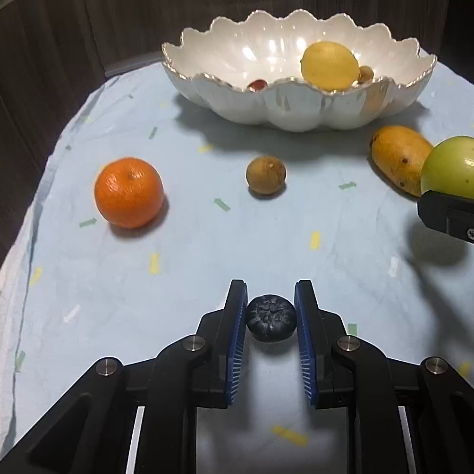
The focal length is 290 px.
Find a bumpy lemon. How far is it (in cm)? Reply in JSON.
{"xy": [327, 63], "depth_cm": 25.5}
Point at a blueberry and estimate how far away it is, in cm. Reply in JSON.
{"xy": [269, 315], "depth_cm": 11.2}
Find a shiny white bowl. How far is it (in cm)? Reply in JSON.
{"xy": [227, 53], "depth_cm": 32.9}
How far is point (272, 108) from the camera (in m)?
0.19
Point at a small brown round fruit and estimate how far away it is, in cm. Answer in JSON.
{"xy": [267, 172], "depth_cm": 18.5}
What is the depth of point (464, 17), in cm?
51.5
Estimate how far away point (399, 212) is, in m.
0.18
